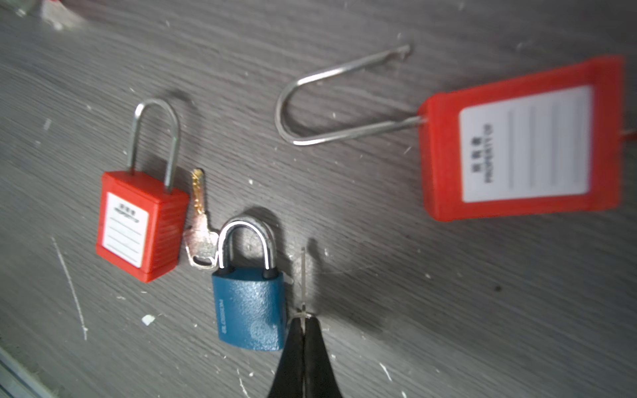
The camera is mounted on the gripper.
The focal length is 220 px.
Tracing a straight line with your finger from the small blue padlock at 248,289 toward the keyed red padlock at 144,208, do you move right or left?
Left.
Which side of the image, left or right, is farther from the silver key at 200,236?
Right.
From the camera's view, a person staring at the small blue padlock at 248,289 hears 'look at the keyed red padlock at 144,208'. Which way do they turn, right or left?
Left.
